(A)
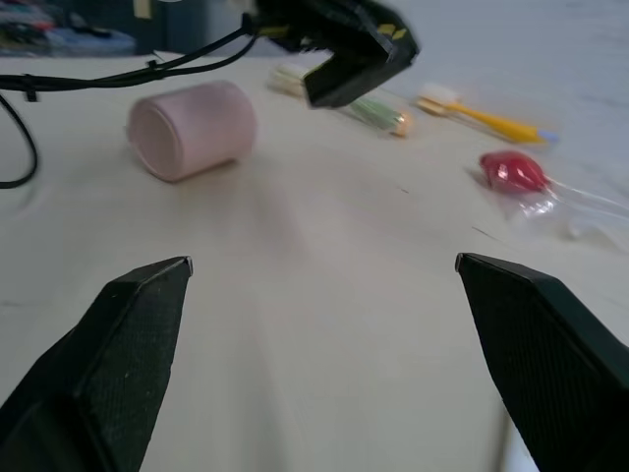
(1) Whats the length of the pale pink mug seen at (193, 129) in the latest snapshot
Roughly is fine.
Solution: 5 inches
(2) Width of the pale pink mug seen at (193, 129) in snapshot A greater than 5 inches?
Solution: No
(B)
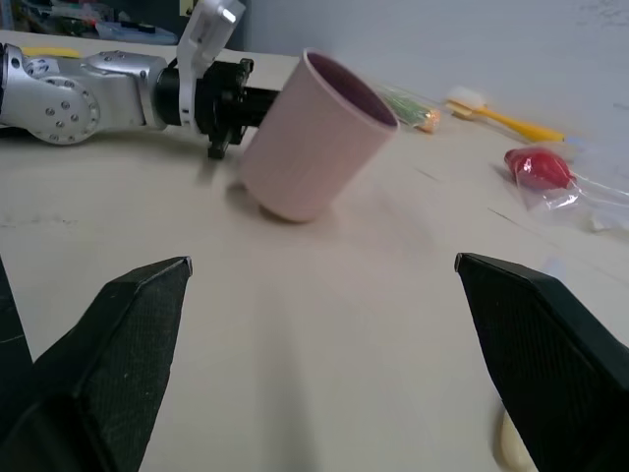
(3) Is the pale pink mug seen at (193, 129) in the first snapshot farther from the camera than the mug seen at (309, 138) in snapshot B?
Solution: Yes
